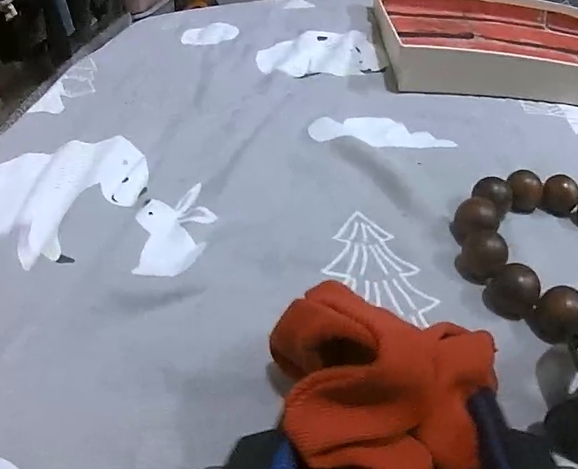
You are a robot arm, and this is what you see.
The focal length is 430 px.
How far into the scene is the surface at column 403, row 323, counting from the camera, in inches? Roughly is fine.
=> I'd estimate 4 inches.
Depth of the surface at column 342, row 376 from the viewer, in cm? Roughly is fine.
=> Close to 10 centimetres.
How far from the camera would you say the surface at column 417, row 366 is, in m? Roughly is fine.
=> Roughly 0.09 metres.
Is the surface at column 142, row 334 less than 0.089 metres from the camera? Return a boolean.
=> false
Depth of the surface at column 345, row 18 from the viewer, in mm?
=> 414 millimetres.
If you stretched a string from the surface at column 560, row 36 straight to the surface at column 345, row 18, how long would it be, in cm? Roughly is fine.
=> I get 25 centimetres.
